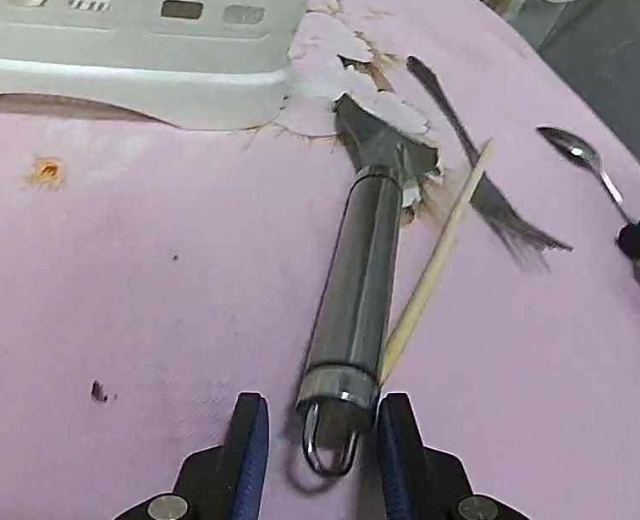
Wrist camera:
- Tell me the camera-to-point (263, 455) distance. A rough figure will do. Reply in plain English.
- About 11 cm from the camera.
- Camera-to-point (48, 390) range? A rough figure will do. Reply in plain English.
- The camera is 11 cm from point (48, 390).
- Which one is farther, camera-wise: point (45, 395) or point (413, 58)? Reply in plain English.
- Point (413, 58), I'd say.
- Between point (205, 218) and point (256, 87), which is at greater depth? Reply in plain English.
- It would be point (256, 87).
